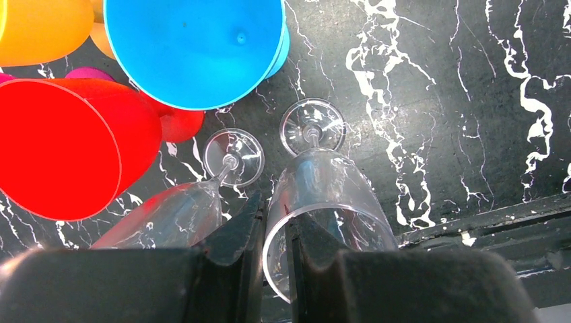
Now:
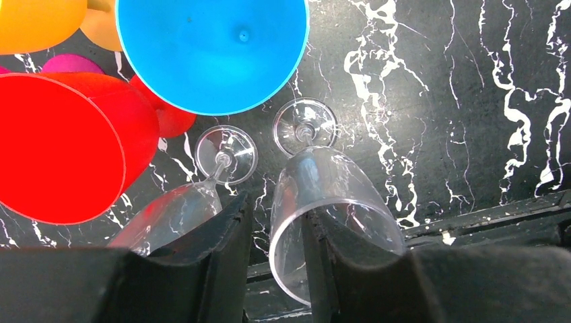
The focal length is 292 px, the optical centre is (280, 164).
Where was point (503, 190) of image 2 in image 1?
[525, 185]
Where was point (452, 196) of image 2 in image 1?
[469, 194]
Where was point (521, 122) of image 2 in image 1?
[541, 112]
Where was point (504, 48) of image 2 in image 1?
[516, 35]
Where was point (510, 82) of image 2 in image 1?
[524, 70]
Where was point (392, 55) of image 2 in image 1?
[395, 50]
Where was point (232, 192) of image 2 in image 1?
[241, 195]
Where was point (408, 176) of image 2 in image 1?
[419, 174]
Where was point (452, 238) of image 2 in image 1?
[473, 239]
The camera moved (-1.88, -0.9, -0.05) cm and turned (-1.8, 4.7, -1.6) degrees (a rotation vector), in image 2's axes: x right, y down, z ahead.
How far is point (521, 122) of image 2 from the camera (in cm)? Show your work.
Match in image 1: (541, 112)
Lens distortion: small
Corrected for the turn = (541, 112) rotated by (1.8, -4.7, 1.6) degrees = (503, 113)
Disparity in x = 503 - 521 = -18 px
Pixels from centre = 503 - 280 = 223 px
Depth = (focal length × move right - pixels from centre × move ahead) / disparity = (292 × (-1.88) - 223 × (-0.05)) / (-18) = (-548.96 - (-11.15)) / (-18) = -537.81 / (-18) = 29.9 cm
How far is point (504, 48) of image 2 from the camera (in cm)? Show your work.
Match in image 1: (516, 35)
Lens distortion: small
Corrected for the turn = (516, 35) rotated by (1.8, -4.7, 1.6) degrees = (485, 38)
Disparity in x = 485 - 504 = -19 px
Pixels from centre = 485 - 280 = 205 px
Depth = (focal length × move right - pixels from centre × move ahead) / disparity = (292 × (-1.88) - 205 × (-0.05)) / (-19) = (-548.96 - (-10.25)) / (-19) = -538.71 / (-19) = 28.4 cm
